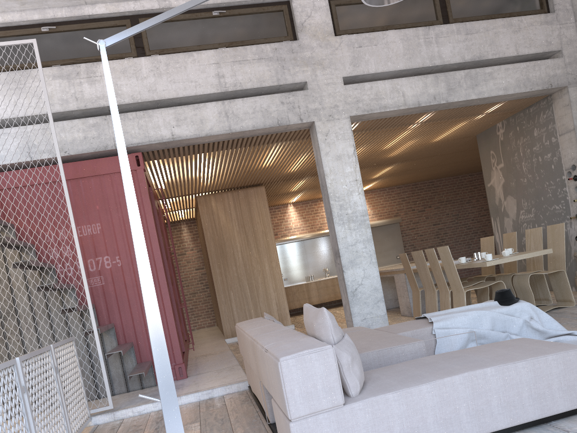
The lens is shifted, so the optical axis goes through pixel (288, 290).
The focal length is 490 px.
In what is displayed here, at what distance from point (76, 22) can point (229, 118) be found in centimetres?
228

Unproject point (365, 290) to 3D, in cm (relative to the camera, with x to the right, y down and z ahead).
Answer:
(110, -1, 707)

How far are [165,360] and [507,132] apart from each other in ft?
28.4

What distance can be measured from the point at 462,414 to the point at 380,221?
1230cm

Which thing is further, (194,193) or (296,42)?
(194,193)

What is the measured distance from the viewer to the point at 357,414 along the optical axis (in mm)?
2835

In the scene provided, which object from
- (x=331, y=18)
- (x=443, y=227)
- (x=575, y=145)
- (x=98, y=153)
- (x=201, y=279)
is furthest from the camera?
(x=443, y=227)

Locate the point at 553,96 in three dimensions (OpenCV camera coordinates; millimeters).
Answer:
(4285, -3148, 7986)

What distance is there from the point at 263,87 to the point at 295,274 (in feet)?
26.4

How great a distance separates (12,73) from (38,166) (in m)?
1.15

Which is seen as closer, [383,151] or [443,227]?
[383,151]

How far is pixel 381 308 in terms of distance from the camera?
712 centimetres

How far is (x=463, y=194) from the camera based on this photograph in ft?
52.4

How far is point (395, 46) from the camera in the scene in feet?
23.5

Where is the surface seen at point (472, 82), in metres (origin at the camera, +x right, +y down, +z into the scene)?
(2.75, -3.12, 7.38)

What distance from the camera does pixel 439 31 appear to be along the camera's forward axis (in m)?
7.27

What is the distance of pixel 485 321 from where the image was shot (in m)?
5.04

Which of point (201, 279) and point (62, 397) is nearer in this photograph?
point (62, 397)

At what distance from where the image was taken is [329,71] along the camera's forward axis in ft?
22.9

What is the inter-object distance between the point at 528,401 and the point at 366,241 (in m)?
4.28

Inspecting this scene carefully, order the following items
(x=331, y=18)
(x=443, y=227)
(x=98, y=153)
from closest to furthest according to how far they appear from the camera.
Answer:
1. (x=98, y=153)
2. (x=331, y=18)
3. (x=443, y=227)

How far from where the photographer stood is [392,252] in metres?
15.1

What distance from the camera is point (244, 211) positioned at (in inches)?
420
